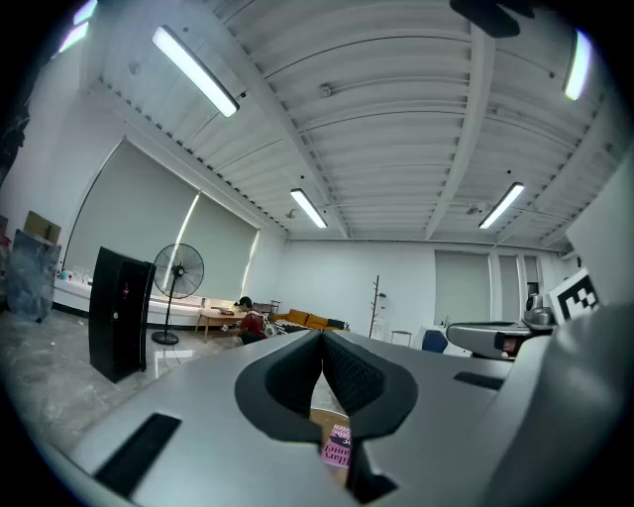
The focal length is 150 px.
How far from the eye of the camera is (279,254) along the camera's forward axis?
14.081 feet

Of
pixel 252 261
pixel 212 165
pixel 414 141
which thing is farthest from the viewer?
pixel 252 261

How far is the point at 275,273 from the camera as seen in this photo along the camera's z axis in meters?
4.168

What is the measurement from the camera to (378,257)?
3345mm

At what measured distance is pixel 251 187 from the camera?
8.694ft

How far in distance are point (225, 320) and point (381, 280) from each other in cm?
320.1

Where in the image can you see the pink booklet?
(337, 448)

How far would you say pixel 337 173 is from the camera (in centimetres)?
203.2

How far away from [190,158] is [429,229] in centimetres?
467.5

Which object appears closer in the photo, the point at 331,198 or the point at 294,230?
the point at 331,198

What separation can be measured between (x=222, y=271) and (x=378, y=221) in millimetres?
3509

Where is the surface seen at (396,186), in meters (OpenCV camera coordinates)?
(1.194, -1.011, 2.001)

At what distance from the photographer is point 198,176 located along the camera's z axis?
214.8 cm

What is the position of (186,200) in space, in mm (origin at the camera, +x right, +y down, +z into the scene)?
(-2386, -970, 2143)

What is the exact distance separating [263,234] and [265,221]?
36.3 cm

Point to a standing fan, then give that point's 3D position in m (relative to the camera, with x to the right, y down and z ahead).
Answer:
(178, 272), at (-1.961, 0.274, 1.668)

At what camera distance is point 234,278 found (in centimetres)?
315.2

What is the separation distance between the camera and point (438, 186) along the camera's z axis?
1.738 m

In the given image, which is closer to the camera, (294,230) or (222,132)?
(222,132)
